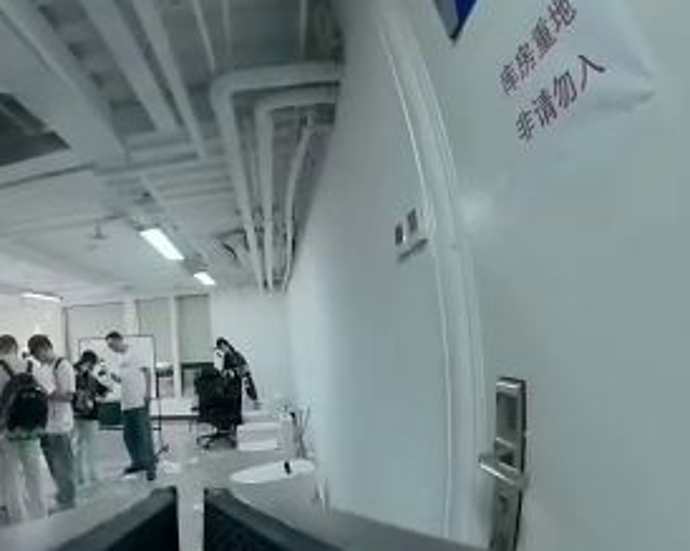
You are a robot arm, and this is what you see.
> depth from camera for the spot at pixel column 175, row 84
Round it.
1.3 m.
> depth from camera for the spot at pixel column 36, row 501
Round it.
1.9 m.
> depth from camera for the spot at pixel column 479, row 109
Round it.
0.7 m.
